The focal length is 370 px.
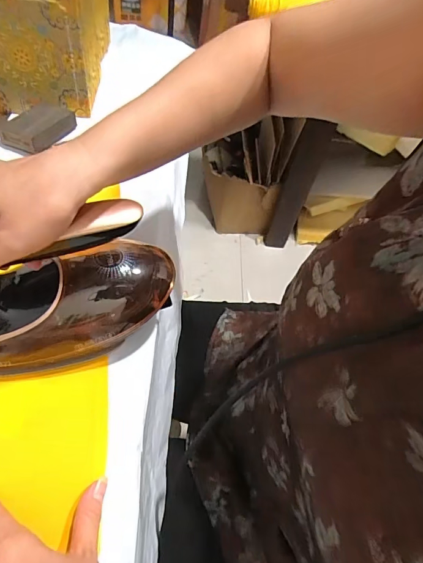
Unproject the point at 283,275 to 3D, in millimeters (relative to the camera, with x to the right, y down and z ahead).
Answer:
(249, -23, 1390)

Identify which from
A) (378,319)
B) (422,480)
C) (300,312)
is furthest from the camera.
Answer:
(300,312)

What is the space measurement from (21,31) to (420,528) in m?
0.679

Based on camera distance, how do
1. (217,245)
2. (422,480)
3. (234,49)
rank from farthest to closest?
(217,245), (234,49), (422,480)

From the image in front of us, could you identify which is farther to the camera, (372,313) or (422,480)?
(372,313)

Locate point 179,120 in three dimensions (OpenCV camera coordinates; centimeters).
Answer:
(-2.7, -12.9, 29.6)

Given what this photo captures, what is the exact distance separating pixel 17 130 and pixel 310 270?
48.5cm

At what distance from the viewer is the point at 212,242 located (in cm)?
145.6

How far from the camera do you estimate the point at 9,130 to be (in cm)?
52.1

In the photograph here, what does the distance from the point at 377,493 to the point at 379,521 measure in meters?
0.013

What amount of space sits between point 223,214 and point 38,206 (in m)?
1.193

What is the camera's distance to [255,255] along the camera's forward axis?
4.777 feet

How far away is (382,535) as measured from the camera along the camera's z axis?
0.655 ft

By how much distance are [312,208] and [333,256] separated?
1327 mm

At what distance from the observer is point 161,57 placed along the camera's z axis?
94.7 cm

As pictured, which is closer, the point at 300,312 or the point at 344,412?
the point at 344,412

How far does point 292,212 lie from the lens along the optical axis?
1.430 m

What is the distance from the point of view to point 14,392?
32.5cm

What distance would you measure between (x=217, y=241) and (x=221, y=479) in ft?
3.696

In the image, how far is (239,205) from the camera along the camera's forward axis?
4.515 feet

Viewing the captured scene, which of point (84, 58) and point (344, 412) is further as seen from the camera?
point (84, 58)

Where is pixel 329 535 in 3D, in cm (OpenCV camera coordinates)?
(6.6, 14.6, 22.5)

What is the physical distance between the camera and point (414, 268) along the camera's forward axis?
7.88 inches
